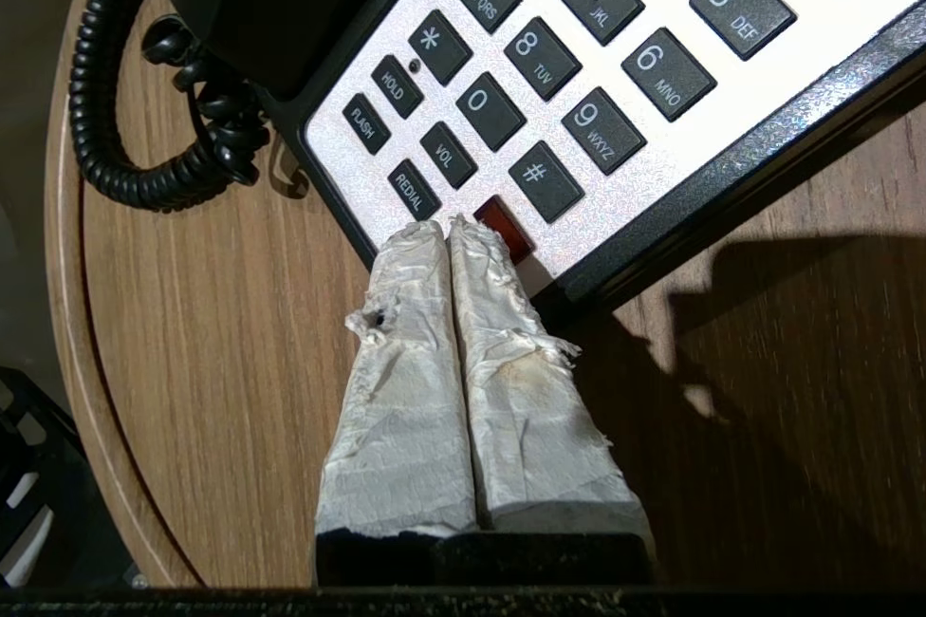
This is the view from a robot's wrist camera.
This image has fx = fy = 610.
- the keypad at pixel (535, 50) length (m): 0.014
